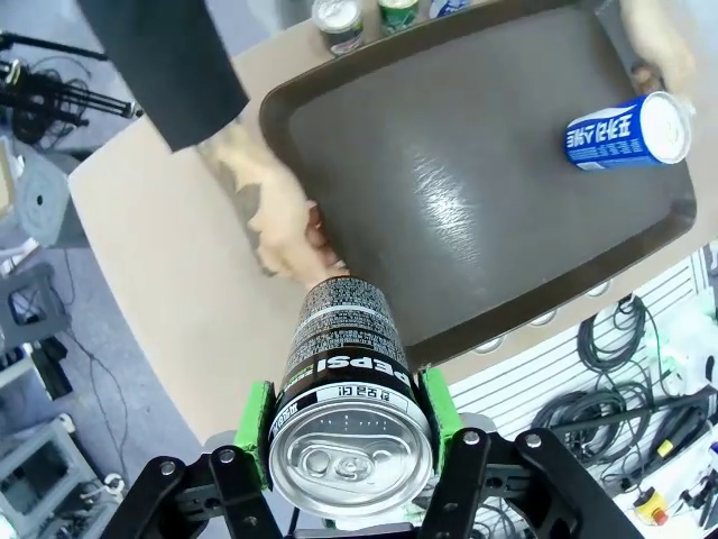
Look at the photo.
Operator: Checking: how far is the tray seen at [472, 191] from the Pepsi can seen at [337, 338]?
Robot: I get 254 millimetres.
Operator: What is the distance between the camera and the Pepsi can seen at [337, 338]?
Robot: The Pepsi can seen at [337, 338] sits about 160 millimetres away.
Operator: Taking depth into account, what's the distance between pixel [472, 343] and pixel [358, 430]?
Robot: Straight line: 292 millimetres.
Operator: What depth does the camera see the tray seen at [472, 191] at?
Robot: Roughly 362 millimetres from the viewpoint.
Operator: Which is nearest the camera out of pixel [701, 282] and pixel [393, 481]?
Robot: Pixel [393, 481].
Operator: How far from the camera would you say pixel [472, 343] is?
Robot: Pixel [472, 343] sits about 388 millimetres away.
